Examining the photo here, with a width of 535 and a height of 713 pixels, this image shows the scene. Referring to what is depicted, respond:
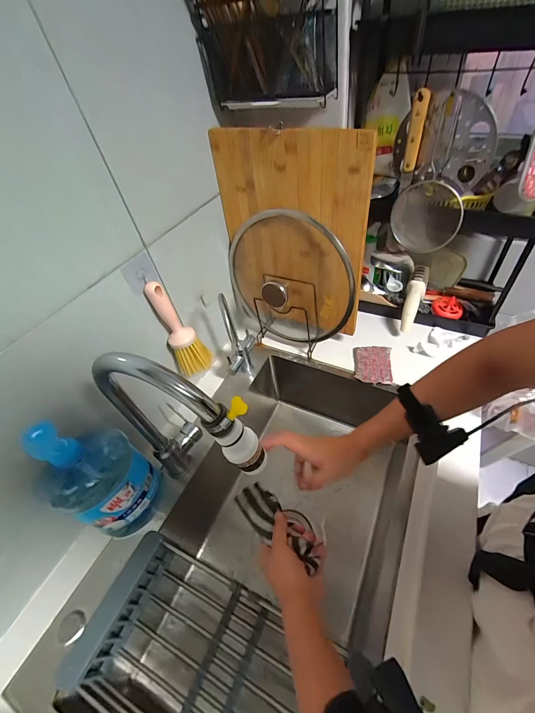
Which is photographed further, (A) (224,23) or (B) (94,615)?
(B) (94,615)

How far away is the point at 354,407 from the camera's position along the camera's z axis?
0.82 meters

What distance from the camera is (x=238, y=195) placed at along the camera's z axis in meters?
0.60

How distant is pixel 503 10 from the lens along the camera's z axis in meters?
0.35

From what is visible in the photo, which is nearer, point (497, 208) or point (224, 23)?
point (224, 23)

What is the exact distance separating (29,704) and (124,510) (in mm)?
235

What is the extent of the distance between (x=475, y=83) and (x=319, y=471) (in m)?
0.63

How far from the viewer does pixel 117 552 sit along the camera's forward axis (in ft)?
1.82

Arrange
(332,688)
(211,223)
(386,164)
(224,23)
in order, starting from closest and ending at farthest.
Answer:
(332,688) < (224,23) < (386,164) < (211,223)

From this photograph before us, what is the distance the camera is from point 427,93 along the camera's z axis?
42.8 centimetres

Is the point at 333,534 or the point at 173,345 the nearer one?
the point at 173,345

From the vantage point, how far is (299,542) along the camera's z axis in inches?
16.07

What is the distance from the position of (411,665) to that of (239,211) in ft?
2.61

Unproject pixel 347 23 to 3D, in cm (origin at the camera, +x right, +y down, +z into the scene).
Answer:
(12.2, -50.7, 41.7)

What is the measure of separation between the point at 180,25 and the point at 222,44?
0.226 feet

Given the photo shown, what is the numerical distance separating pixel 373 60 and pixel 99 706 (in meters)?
1.10

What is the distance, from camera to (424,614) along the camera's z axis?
1.555 ft

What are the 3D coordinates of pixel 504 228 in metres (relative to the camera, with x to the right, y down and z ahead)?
(0.452, -0.246, 0.529)

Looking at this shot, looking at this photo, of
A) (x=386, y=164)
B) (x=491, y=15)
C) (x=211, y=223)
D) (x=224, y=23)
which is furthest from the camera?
(x=211, y=223)

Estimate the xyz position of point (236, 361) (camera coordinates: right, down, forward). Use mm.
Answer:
(-66, 6, 697)

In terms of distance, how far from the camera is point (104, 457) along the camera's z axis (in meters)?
0.48

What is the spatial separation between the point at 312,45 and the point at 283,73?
0.07 meters

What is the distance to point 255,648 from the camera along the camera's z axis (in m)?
0.52
